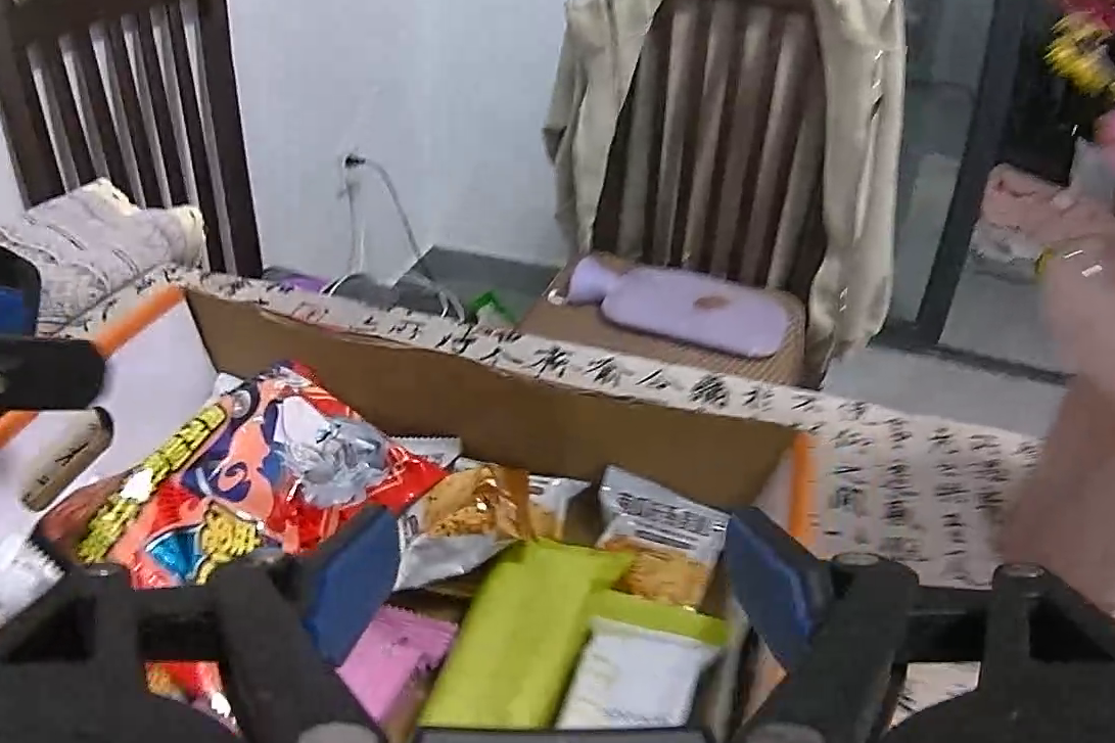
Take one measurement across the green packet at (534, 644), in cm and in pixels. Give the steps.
Actual size: about 4.2 cm
Endpoints: (468, 612), (574, 664)
Apparent size = sqrt((574 - 468)^2 + (664 - 612)^2) = 118 px
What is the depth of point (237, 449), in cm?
27.7
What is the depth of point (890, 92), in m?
0.969
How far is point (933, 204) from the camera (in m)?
1.758
